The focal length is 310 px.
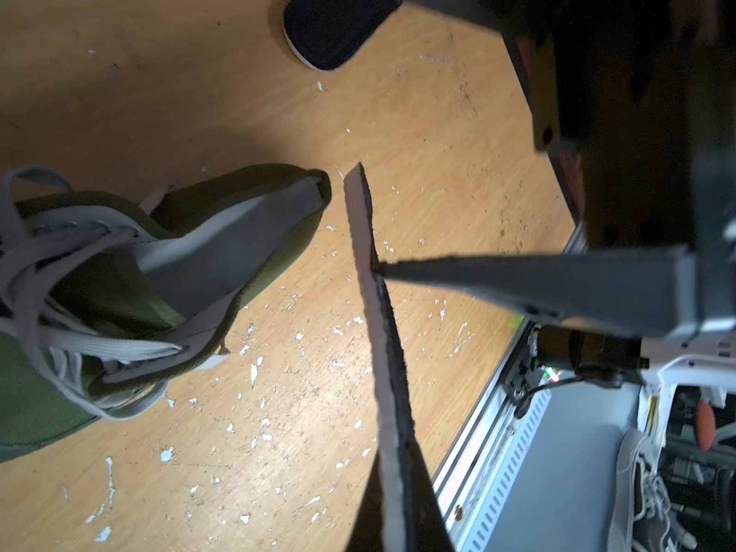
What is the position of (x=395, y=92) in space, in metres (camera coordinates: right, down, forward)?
(0.034, -0.201, 0.364)

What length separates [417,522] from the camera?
2.54 inches

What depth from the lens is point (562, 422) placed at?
0.51 metres

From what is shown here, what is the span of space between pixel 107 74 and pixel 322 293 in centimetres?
21.3

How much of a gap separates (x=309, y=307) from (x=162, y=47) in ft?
0.72

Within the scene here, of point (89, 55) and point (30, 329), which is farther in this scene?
point (89, 55)

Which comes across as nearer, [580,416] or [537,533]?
[537,533]

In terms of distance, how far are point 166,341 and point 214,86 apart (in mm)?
202

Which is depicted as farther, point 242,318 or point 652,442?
point 652,442

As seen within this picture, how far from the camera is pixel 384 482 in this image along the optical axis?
0.07 m

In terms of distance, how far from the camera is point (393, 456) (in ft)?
0.25

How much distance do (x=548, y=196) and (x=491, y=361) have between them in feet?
1.04

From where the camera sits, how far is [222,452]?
0.830 ft

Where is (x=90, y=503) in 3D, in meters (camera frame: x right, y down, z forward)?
(-0.177, 0.136, 0.212)

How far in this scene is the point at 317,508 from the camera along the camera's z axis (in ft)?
0.95

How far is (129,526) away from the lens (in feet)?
0.73

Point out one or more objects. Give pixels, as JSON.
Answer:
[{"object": "insole", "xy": [384, 334]}, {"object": "shoe", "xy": [153, 285]}]

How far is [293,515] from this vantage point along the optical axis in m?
0.28
